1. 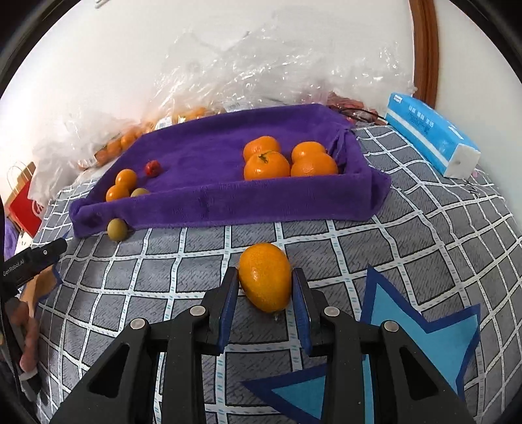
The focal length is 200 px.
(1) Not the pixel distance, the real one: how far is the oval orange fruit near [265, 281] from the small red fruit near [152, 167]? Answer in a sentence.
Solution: Going straight from the oval orange fruit near [265, 281] to the small red fruit near [152, 167] covers 228 mm.
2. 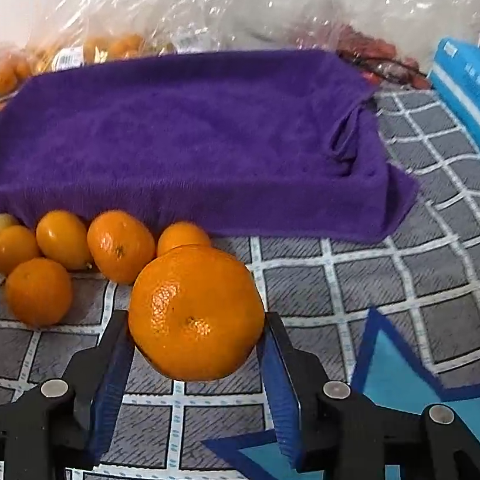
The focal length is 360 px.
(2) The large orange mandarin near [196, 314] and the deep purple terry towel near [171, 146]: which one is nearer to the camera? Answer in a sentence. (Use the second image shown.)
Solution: In the depth comparison of the large orange mandarin near [196, 314] and the deep purple terry towel near [171, 146], the closer one is the large orange mandarin.
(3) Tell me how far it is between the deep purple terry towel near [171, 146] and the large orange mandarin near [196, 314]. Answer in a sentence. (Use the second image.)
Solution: The segment joining the deep purple terry towel near [171, 146] and the large orange mandarin near [196, 314] has a length of 209 mm.
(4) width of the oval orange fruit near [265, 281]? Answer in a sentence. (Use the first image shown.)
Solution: To grasp the oval orange fruit near [265, 281], the gripper must open about 30 mm.
